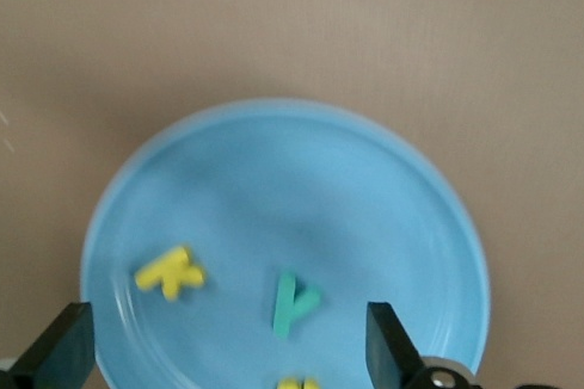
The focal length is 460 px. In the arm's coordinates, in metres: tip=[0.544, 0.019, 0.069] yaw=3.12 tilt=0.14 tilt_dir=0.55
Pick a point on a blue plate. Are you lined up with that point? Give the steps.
Blue plate: at (271, 186)
Where the gripper would land: (258, 232)
Error right in the picture ~ 0.007 m
Error up in the picture ~ 0.024 m
Picture right, in the arm's axes = (cos(yaw), sin(yaw)) = (cos(3.12), sin(3.12)) = (-1.000, 0.022)
Picture up, in the arm's axes = (-sin(yaw), cos(yaw)) = (-0.022, -1.000)
Move = error right * picture right + error up * picture up = 0.007 * (-1.000, 0.022) + 0.024 * (-0.022, -1.000) = (-0.008, -0.024) m
Goal = tip + move = (0.544, 0.019) + (-0.008, -0.024) = (0.536, -0.005) m
Length of the move = sqrt((-0.008)**2 + (-0.024)**2) = 0.025 m
Lined up (within 0.02 m)? 0.025 >= 0.02, so no
